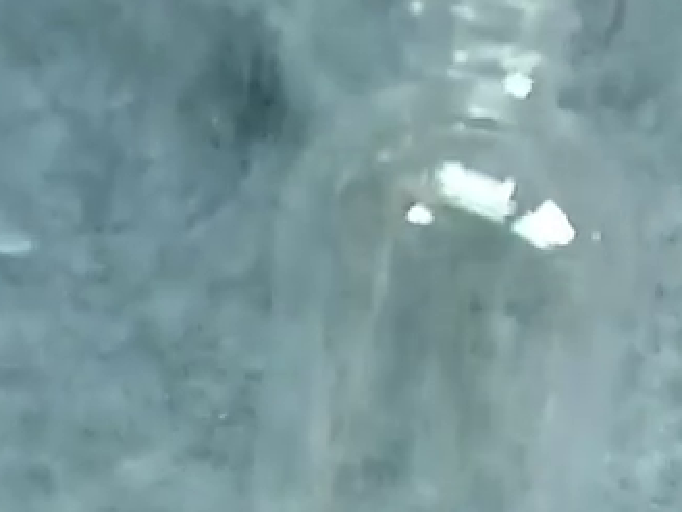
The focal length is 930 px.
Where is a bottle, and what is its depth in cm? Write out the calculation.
Location: (454, 252)
Endpoints: (266, 392), (597, 429)
Span in pixels = √((597 - 266)² + (429 - 392)²) = 333 px
Real span ≈ 4.7 cm
Distance = focal length × real span / span in pixels = 930 × 4.7 / 333 = 13.1 cm
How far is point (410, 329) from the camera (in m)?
0.12
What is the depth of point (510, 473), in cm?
12.6
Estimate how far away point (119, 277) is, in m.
0.13
